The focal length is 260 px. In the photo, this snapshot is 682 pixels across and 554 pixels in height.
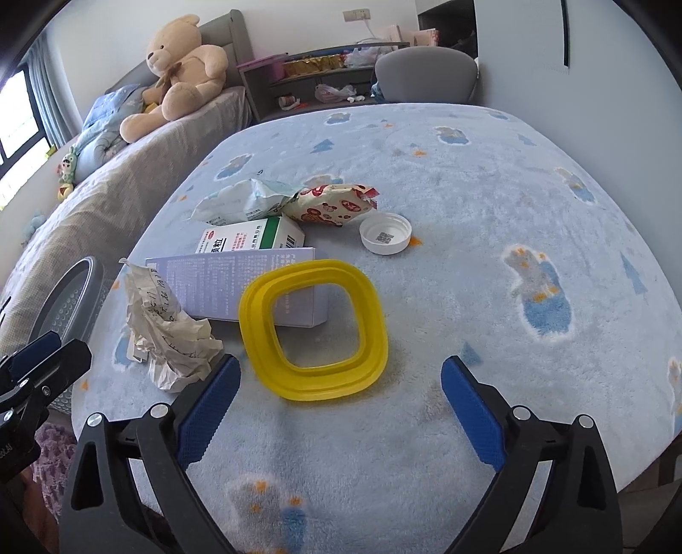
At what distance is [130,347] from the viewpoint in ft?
0.541

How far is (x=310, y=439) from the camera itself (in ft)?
0.401

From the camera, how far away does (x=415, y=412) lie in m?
0.123

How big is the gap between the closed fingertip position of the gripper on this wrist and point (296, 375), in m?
0.033

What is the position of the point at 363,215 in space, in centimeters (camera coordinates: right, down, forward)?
(2.0, -6.3, 22.9)

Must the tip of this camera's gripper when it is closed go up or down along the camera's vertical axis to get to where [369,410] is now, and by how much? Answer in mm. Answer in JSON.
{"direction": "down", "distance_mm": 30}

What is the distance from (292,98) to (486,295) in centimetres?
154.0

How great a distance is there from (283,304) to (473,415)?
0.355 feet

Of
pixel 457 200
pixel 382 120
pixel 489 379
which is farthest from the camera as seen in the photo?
pixel 382 120

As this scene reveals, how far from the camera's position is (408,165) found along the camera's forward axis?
0.917ft

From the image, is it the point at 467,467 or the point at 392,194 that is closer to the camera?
the point at 467,467

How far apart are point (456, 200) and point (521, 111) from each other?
1.801ft

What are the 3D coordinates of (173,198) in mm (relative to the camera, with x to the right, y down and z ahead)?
(-276, -143, 348)

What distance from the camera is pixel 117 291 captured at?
0.760 ft

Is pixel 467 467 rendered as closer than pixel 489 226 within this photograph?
Yes

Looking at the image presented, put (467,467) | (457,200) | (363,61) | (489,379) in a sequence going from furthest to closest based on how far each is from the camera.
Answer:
(363,61), (457,200), (489,379), (467,467)

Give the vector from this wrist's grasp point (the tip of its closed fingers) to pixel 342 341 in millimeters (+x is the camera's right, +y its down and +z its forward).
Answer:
(-1, -3, 28)

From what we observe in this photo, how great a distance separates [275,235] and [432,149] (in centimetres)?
25.1

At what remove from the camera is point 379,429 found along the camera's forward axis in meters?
0.121

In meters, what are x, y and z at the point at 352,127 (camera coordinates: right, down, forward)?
(0.018, -0.273, 0.393)

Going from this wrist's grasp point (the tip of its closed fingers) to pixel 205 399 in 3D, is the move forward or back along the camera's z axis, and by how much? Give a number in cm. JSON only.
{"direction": "back", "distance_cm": 5.1}

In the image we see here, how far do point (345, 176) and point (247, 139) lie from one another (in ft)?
1.044

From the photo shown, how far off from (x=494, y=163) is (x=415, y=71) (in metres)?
0.622

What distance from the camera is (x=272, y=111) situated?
1.188 meters

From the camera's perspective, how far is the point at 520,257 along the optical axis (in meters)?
0.173

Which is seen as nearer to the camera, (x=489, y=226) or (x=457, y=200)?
(x=489, y=226)

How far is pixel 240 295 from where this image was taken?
0.485 feet
